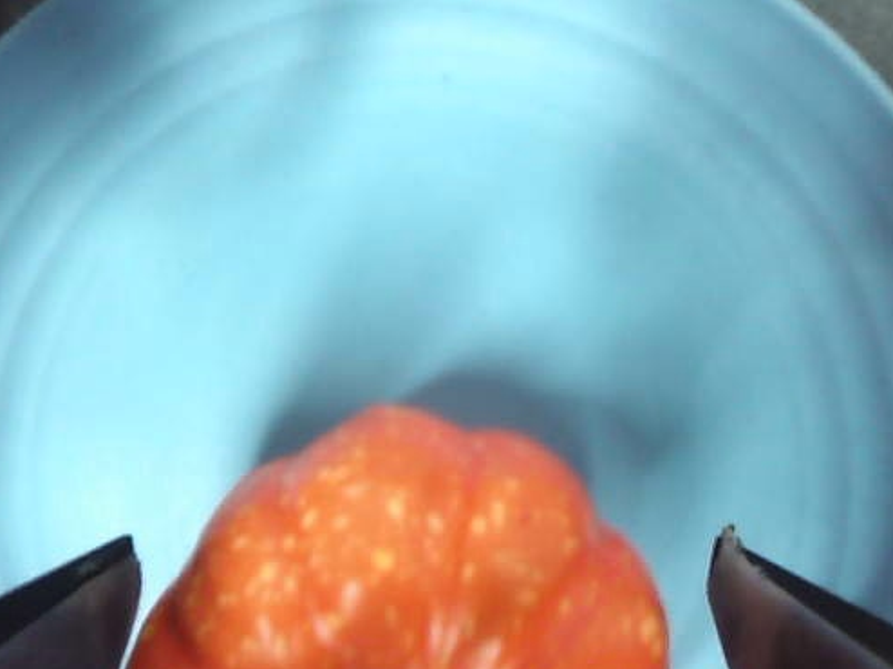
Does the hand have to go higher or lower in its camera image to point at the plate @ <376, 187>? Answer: up
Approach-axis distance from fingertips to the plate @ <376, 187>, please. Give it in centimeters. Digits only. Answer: 4.6
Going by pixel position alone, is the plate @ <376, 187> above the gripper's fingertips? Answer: yes
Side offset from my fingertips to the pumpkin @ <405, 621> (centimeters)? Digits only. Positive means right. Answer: -0.3
